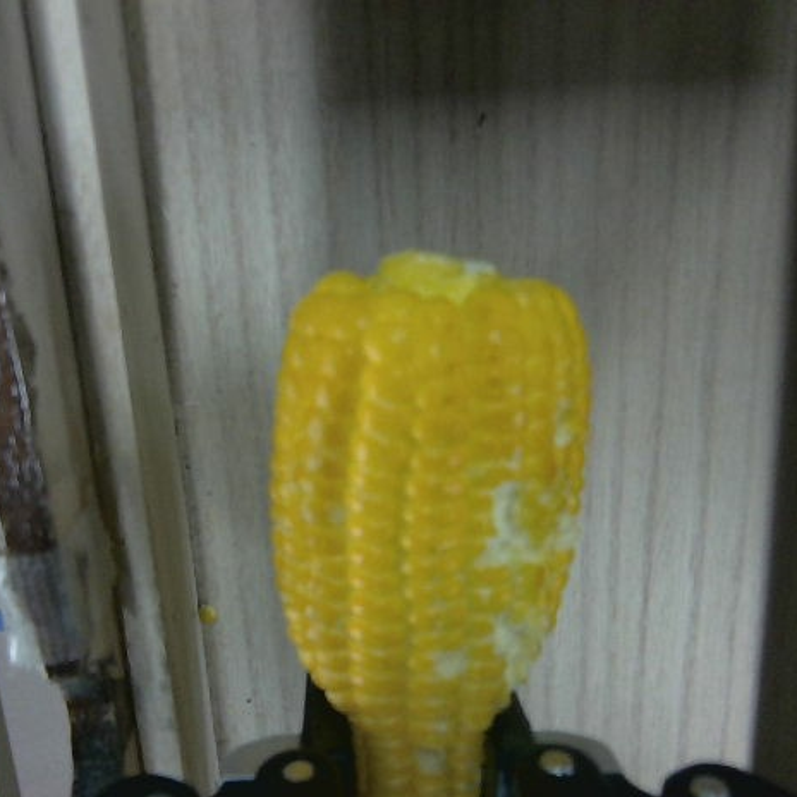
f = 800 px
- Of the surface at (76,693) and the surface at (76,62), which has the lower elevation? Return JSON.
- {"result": "surface at (76,62)"}
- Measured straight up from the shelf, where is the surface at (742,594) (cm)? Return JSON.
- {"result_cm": 0.0}
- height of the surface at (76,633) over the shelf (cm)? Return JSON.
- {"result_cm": 7.6}
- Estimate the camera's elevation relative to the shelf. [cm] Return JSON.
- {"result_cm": 20.4}
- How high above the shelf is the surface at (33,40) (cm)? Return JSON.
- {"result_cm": 4.7}
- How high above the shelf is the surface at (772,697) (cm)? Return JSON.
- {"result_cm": 0.0}
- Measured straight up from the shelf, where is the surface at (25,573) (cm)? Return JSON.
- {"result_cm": 7.9}
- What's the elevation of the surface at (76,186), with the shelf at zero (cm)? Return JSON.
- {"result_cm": 4.8}
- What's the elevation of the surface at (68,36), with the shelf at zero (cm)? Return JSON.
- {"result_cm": 4.6}
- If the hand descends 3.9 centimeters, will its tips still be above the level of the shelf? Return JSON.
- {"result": true}
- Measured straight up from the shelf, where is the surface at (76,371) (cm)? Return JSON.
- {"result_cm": 5.4}
